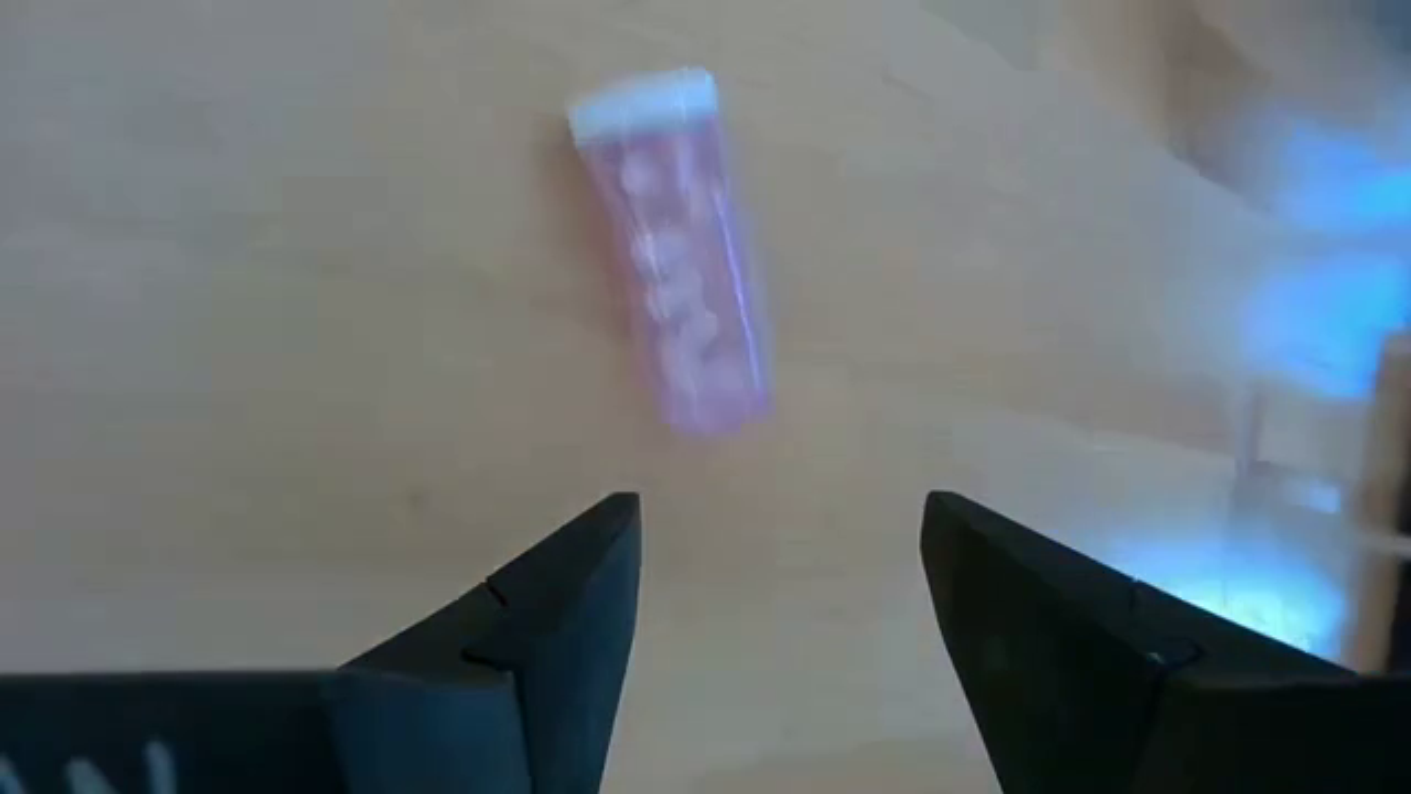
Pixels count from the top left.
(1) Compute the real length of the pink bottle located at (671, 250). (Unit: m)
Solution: approx. 0.074 m
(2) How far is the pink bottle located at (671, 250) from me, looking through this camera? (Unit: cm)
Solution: approx. 14.8 cm
